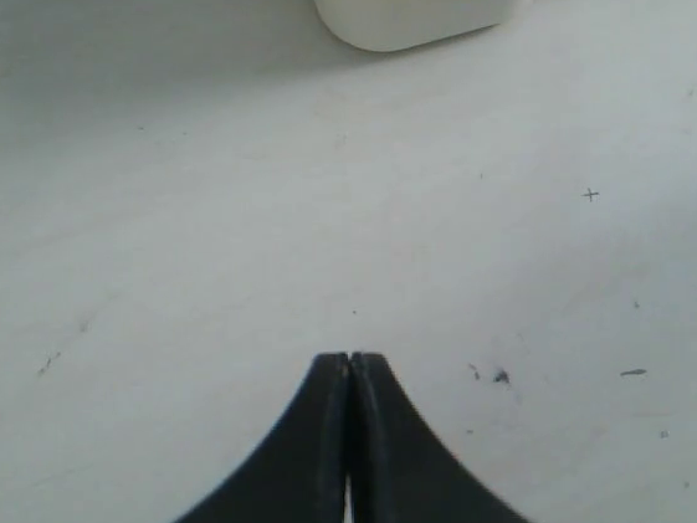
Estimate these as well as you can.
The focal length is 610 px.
Relative to the camera, the point at (3, 331) sits at a depth of 34.3 centimetres.
Relative to the camera, the point at (372, 148) sits at a depth of 38.9 centimetres.
Relative to the camera, the point at (601, 495) sits at a depth of 30.4 centimetres.
Relative to the camera, the point at (49, 30) sits at a depth of 42.8 centimetres.
Relative to the camera, the point at (252, 396) sits at a depth of 32.6 centimetres.
